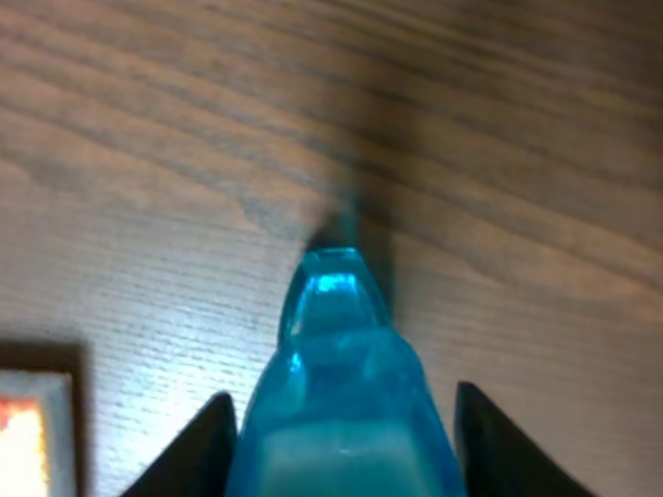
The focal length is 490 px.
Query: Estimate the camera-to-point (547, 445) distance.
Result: 203 millimeters
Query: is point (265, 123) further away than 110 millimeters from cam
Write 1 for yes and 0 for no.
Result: 1
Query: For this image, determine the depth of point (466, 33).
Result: 180 millimeters
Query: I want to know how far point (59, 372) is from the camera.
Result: 191 millimeters
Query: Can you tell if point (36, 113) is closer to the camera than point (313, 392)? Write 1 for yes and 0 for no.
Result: 0
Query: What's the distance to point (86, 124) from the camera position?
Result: 178 millimeters
